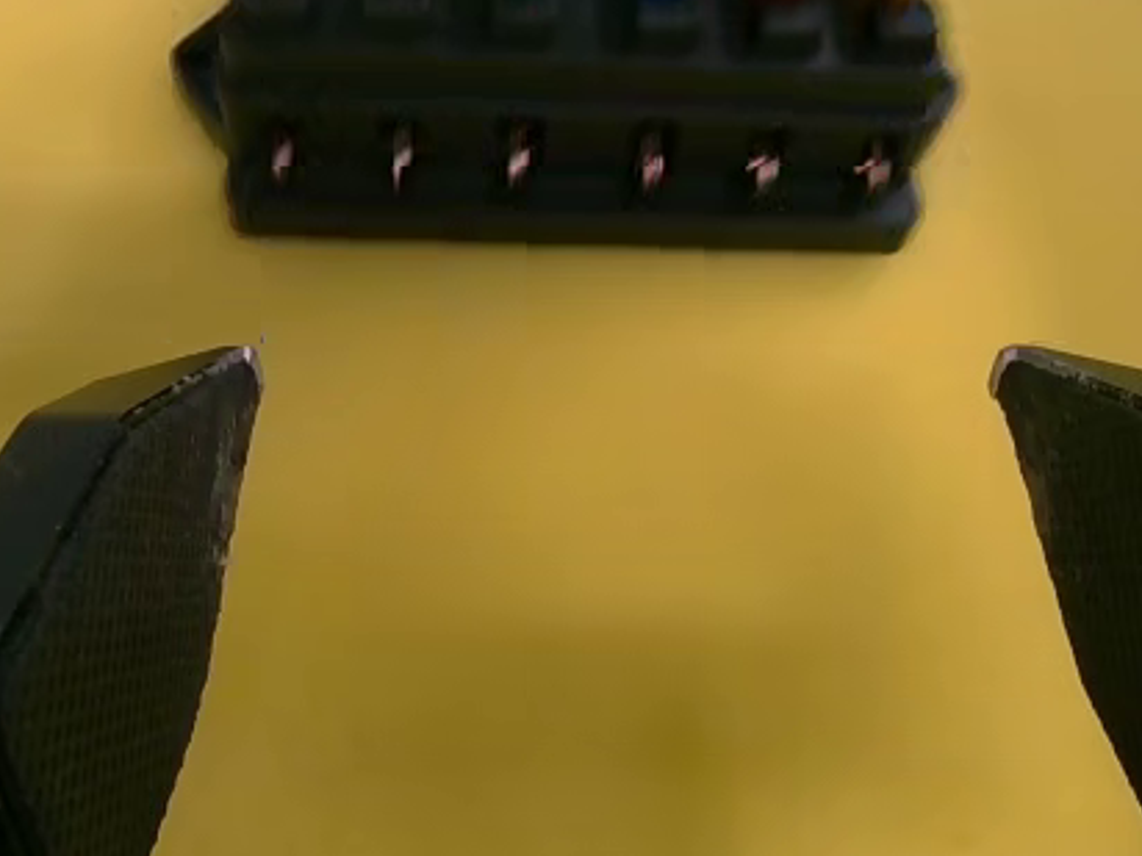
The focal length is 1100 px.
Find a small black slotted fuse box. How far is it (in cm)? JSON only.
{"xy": [647, 56], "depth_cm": 13.0}
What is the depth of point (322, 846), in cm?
10.0
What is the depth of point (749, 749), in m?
0.112
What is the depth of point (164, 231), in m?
0.146
